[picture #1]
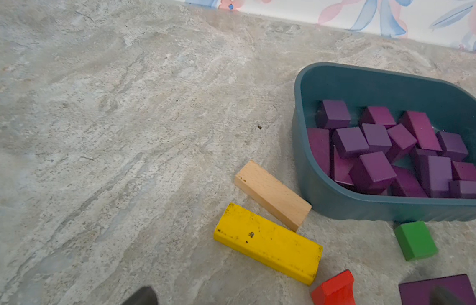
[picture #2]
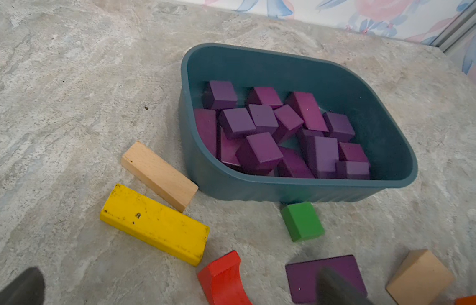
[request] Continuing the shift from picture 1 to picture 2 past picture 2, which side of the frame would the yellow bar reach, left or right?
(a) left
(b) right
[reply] a
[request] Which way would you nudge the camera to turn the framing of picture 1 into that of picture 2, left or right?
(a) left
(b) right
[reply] b
